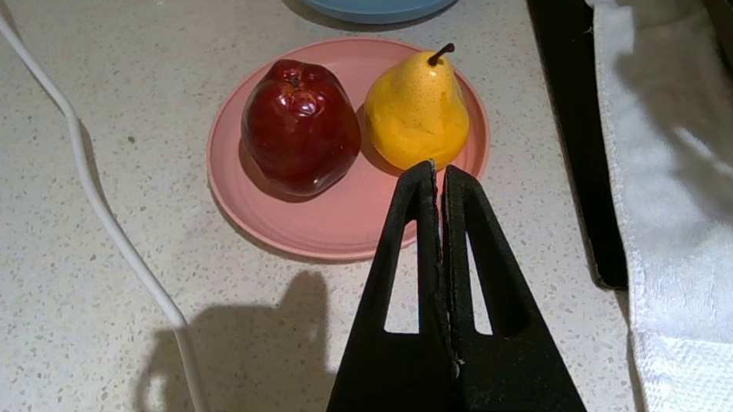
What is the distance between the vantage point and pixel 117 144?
420 millimetres

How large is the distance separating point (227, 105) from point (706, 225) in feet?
1.14

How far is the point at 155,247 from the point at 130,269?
0.02m

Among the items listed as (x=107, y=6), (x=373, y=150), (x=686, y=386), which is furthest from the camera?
(x=107, y=6)

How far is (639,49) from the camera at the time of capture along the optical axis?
0.41 metres

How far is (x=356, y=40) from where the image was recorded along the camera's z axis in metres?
0.44

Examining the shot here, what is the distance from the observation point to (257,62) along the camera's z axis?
0.46 m

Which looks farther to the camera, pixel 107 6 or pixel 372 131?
pixel 107 6

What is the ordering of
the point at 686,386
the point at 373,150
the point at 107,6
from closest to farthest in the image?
the point at 686,386, the point at 373,150, the point at 107,6

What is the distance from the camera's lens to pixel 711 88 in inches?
14.78

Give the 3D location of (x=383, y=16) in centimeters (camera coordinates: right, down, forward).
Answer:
(1.5, -17.0, 45.2)

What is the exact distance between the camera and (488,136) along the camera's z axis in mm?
353

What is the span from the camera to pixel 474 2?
0.48 metres

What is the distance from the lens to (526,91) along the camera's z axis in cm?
40.9

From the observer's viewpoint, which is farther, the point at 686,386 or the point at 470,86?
the point at 470,86

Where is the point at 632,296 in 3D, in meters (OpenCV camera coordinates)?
(0.159, 0.054, 0.294)

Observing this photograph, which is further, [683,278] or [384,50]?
[384,50]

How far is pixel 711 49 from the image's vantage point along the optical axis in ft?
1.29

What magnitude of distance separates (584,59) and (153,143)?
0.37 metres

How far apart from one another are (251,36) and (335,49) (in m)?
0.10

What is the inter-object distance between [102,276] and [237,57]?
22.7cm

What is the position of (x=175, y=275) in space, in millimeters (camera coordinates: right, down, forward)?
(-129, 47, 345)

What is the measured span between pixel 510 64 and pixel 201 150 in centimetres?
26.7
